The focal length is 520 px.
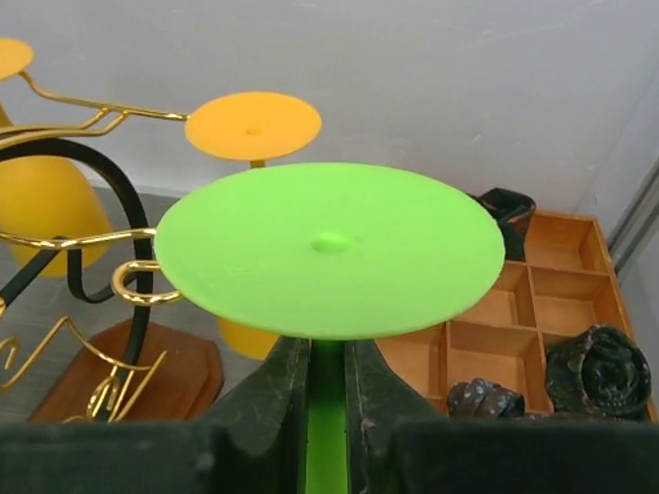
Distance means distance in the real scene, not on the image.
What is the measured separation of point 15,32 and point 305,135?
44.8cm

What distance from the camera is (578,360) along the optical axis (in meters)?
0.414

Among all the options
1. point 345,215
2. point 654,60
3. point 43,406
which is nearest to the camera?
point 345,215

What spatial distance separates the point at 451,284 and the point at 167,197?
0.601m

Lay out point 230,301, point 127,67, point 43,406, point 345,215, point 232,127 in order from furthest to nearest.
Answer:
point 127,67
point 43,406
point 232,127
point 345,215
point 230,301

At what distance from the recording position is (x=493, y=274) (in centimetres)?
10.2

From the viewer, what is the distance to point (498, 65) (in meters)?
0.503

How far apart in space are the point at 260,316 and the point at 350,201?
46 millimetres

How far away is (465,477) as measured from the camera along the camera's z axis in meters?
0.032

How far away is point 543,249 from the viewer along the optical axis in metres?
0.603

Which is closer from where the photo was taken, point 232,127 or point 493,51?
point 232,127

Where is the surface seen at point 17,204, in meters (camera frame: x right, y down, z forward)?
(-0.235, -0.032, 0.396)

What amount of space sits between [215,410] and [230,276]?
0.086 feet

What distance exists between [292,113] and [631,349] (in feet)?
1.149

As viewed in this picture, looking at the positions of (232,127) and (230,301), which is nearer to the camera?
(230,301)

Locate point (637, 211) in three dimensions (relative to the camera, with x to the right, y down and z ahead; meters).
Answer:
(0.339, -0.039, 0.571)

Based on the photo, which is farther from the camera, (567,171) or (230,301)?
(567,171)

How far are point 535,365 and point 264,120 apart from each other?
322 millimetres

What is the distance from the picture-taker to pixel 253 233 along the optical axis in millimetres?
114

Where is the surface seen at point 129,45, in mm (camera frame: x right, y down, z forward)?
(-207, -208, 553)

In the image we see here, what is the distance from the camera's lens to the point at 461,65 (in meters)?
0.509

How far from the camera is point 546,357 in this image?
1.495ft

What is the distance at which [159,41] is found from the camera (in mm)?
544
